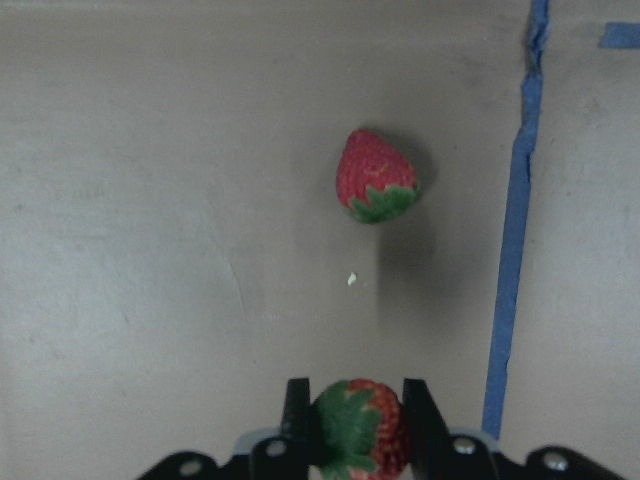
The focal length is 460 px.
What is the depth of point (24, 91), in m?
0.183
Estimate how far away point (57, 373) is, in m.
0.212
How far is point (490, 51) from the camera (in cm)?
19.0
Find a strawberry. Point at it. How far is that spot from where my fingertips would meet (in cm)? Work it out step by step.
Where the fingertips would meet: at (356, 408), depth ≈ 16.0 cm
Strawberry: at (376, 182), depth ≈ 17.0 cm
Forward = object depth - fingertip depth = 17.0 - 16.0 = 1.0 cm
Right of the fingertips ≈ 0.8 cm
Down from the fingertips ≈ -7.9 cm
Total distance = sqrt(forward^2 + right^2 + down^2) = sqrt(1.0^2 + 0.8^2 + (-7.9)^2) = 8.0 cm
